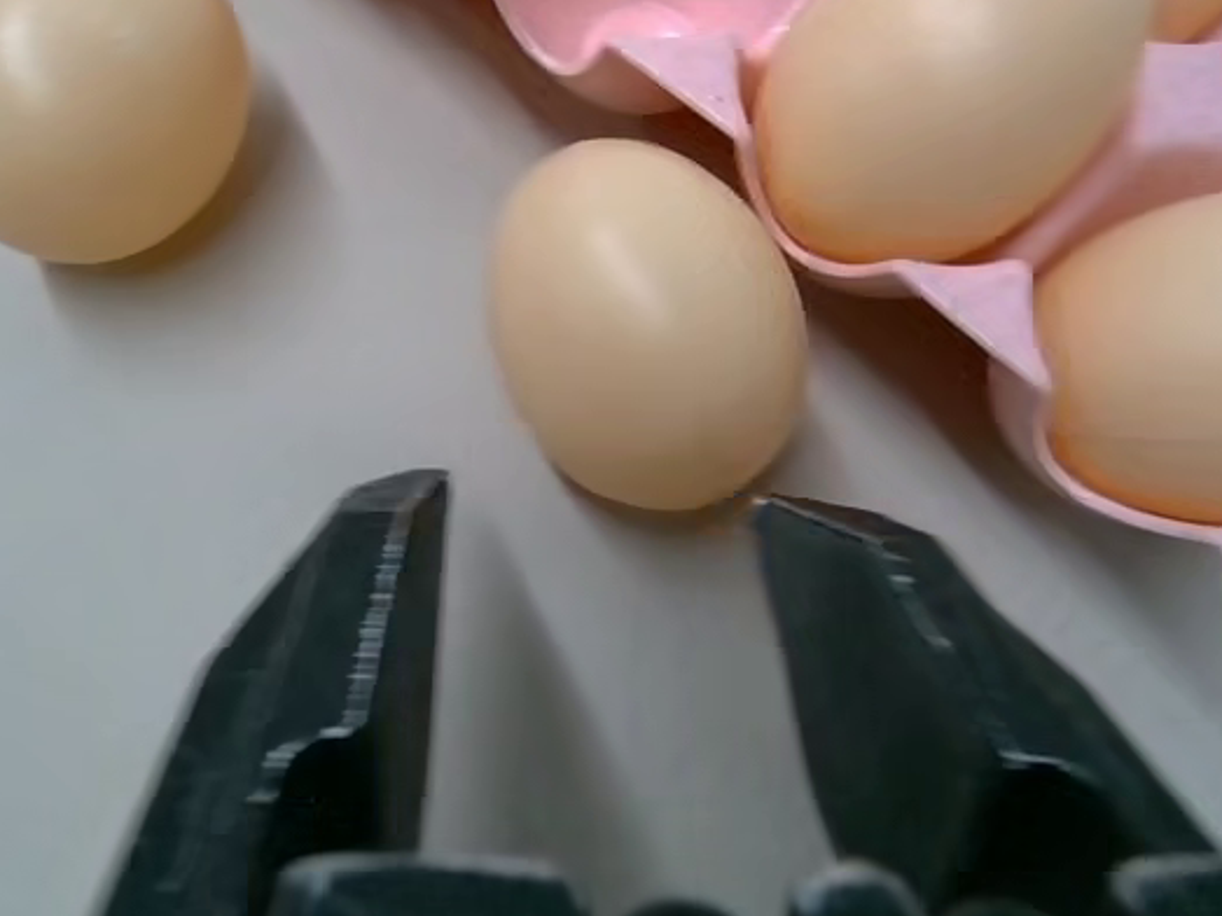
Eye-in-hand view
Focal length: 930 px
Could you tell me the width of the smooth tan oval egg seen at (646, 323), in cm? 3.8 cm.
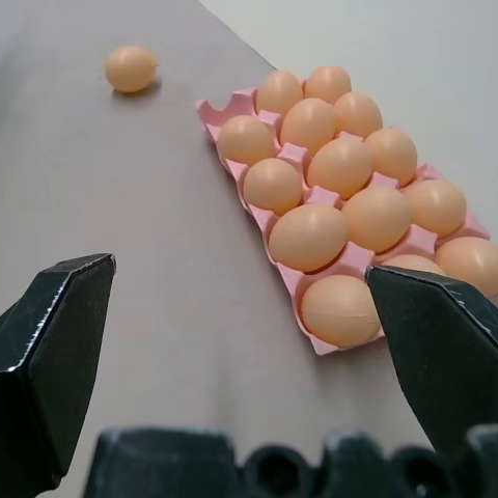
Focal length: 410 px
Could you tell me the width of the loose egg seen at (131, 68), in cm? 4.6 cm.
